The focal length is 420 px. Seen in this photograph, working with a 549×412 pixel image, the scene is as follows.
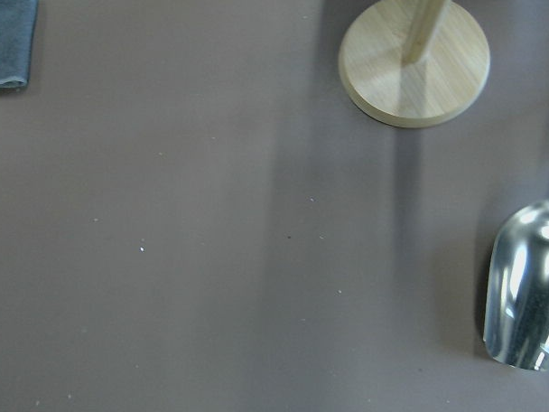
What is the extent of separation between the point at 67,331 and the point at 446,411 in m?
0.362

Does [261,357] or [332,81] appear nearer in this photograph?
[261,357]

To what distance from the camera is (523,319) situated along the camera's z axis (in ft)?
1.165

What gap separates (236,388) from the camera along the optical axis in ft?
1.259

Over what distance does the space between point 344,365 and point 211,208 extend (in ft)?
0.647

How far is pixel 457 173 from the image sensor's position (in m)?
0.407

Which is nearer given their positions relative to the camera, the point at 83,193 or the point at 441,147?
the point at 441,147

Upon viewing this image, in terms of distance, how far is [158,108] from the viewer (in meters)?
0.459

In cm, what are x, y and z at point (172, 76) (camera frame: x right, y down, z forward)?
(-11.4, -14.4, 46.7)

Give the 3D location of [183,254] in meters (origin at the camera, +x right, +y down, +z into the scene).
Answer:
(-0.091, 0.048, 0.418)

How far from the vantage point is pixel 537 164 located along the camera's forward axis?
0.399 m

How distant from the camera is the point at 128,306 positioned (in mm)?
412

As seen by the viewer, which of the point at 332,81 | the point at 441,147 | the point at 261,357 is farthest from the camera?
the point at 332,81

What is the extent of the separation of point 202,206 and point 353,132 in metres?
0.172

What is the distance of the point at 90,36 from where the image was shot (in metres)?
0.491

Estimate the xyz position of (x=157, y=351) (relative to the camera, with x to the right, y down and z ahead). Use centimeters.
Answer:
(-11.2, 13.9, 39.9)

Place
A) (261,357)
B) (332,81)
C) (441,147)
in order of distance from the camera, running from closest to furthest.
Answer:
(261,357), (441,147), (332,81)

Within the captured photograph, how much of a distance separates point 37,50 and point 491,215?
1.746ft

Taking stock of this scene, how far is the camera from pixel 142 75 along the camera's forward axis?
1.545 feet

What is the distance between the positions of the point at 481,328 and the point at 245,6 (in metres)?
0.416

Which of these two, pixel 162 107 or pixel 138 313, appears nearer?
pixel 138 313

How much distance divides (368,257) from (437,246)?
0.065 meters

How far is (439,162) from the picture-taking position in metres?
0.412
